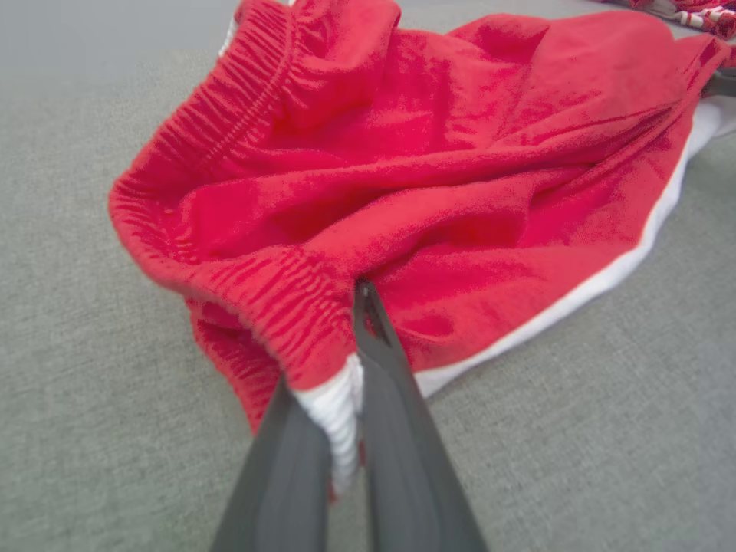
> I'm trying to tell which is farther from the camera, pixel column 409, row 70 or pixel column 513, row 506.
pixel column 409, row 70
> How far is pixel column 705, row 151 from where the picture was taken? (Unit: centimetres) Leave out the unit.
21.7
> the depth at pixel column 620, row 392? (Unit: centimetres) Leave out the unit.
13.7
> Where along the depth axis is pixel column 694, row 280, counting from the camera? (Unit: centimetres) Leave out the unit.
16.6
